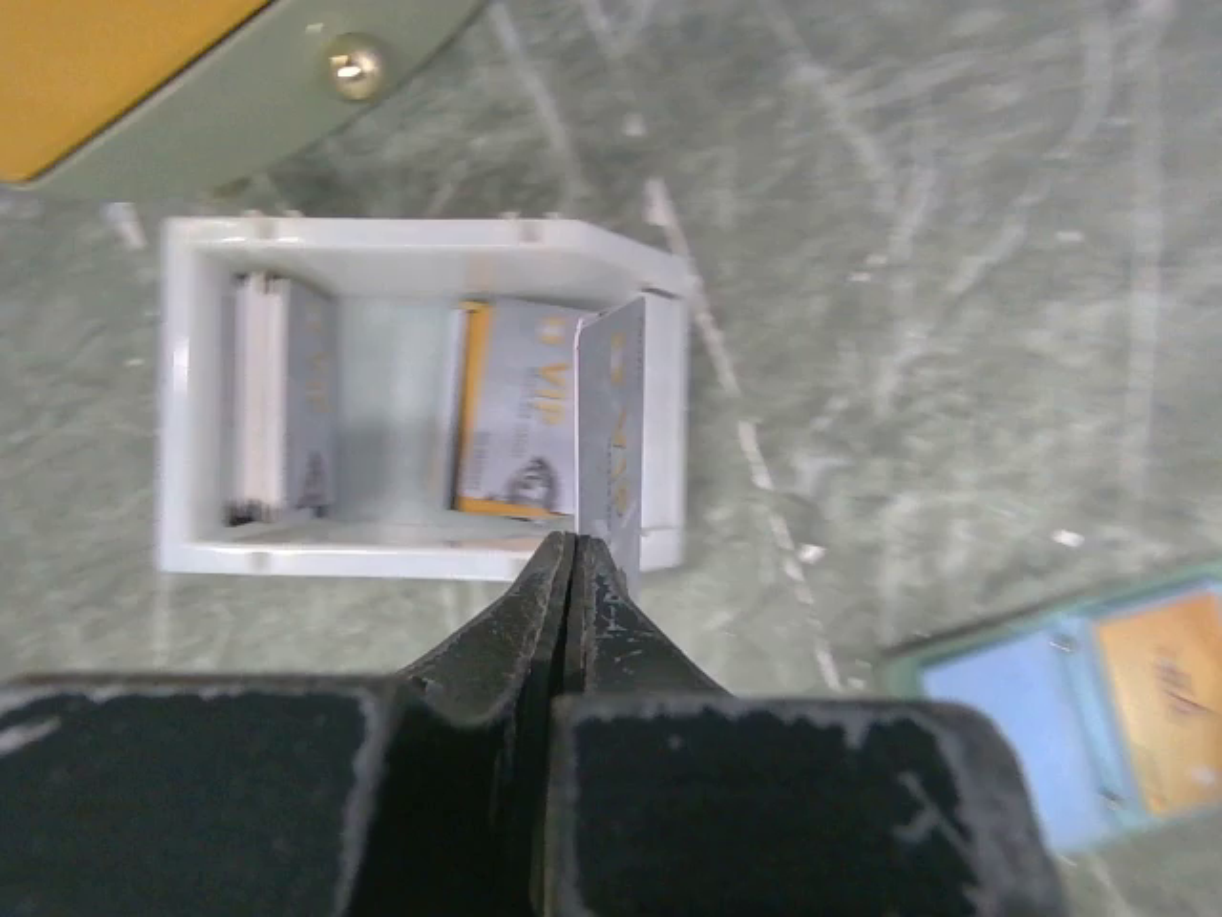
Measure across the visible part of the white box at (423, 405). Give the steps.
True size ≈ 11.8 cm
Edge pixels: (421, 578), (427, 223)
Size in the image = sqrt((427 - 421)^2 + (578 - 223)^2) = 355 px
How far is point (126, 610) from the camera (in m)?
0.330
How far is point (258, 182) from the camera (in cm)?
32.7
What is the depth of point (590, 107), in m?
0.325
